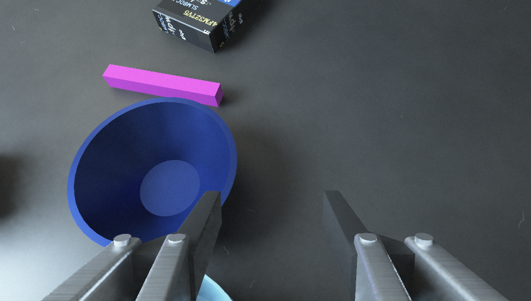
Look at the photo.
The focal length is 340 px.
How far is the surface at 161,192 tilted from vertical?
About 90°
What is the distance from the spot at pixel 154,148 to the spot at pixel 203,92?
About 0.058 metres
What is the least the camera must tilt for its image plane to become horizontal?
About 29°
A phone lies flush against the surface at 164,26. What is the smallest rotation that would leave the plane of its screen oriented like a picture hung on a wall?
About 0°
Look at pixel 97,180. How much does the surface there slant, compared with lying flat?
About 51°
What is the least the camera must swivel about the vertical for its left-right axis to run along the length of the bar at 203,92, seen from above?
About 16°
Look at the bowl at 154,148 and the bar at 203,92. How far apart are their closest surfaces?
About 0.031 metres
